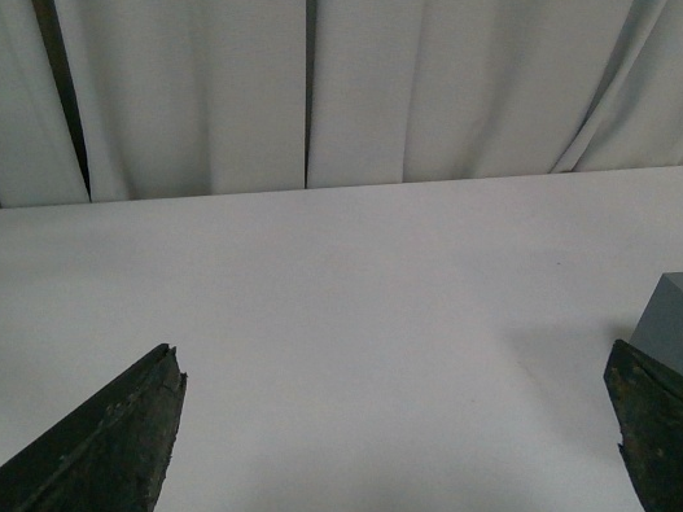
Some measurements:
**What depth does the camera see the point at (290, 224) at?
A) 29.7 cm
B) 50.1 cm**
B

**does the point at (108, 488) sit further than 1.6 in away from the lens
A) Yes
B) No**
A

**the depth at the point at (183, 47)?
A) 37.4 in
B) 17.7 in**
B

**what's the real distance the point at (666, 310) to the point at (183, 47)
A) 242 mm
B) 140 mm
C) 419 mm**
C

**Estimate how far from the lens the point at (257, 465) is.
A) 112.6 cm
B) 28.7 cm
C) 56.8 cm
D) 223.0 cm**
B

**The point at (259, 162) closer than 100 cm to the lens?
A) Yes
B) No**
A

